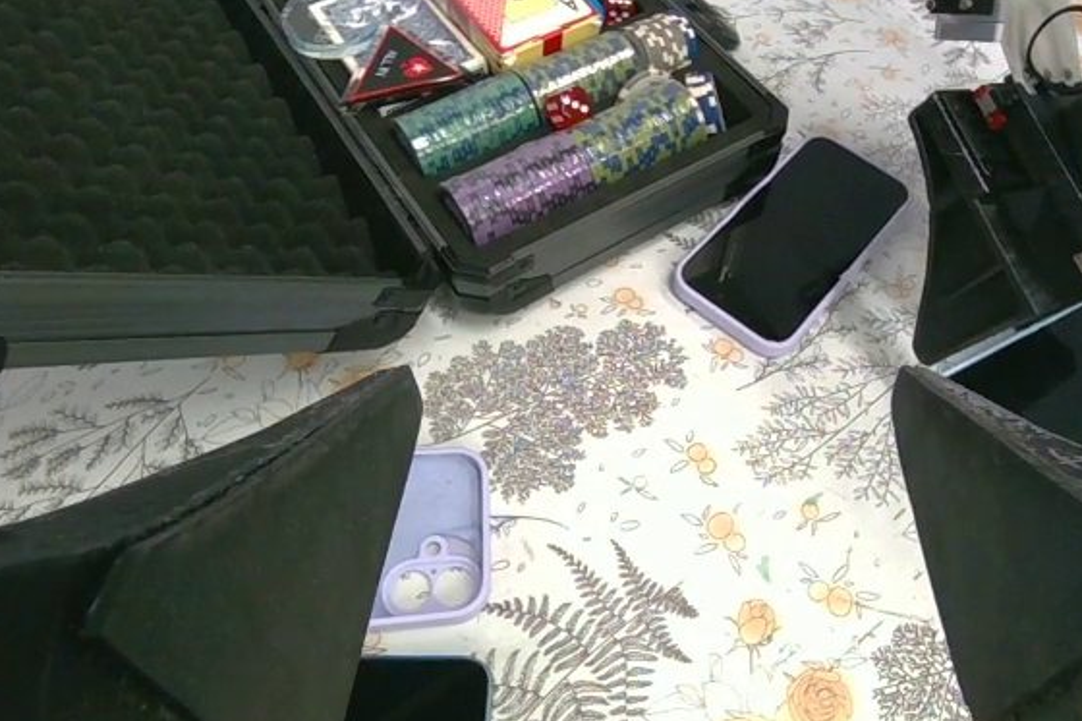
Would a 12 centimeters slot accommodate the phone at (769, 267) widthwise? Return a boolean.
true

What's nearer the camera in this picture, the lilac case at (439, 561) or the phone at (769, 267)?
the lilac case

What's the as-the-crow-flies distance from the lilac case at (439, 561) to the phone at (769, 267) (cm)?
22 centimeters

